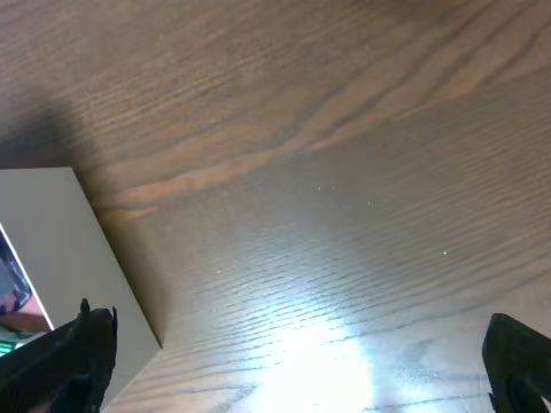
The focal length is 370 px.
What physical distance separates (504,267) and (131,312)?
31.7cm

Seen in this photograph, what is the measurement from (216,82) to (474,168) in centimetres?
21.9

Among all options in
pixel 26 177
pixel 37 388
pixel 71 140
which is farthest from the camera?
pixel 71 140

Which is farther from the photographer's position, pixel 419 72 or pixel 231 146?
pixel 231 146

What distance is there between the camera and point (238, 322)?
0.34m

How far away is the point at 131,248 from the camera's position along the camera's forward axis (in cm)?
34.7

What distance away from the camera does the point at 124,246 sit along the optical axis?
0.35 meters

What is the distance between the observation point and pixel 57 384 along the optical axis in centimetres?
7.7

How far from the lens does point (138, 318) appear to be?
34.3cm

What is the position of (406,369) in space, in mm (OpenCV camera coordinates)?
(113, 140, 311)

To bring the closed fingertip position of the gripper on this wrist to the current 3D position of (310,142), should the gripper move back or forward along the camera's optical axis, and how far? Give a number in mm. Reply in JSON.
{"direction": "forward", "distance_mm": 208}

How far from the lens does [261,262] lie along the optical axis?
0.32 meters

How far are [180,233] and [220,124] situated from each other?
10.2cm

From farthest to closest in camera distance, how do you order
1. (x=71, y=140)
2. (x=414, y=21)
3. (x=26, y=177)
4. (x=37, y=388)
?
(x=71, y=140), (x=26, y=177), (x=414, y=21), (x=37, y=388)

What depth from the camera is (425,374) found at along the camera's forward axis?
1.012 feet

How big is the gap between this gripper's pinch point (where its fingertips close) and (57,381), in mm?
52

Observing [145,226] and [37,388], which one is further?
[145,226]

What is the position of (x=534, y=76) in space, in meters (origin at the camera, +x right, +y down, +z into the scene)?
(0.193, -0.097, 0.264)

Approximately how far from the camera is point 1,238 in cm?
36.4

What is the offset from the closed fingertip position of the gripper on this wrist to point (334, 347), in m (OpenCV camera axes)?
(0.046, 0.088, 0.226)

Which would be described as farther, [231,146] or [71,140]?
[71,140]

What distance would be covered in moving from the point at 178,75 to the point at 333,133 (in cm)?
14.0

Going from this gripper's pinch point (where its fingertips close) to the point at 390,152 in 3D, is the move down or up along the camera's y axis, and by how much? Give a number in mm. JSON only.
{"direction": "up", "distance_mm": 78}

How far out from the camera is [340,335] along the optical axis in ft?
1.04

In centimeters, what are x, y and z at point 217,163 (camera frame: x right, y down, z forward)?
(-4.9, -3.7, 32.1)

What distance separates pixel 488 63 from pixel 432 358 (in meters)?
0.24

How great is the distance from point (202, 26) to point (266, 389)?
0.32m
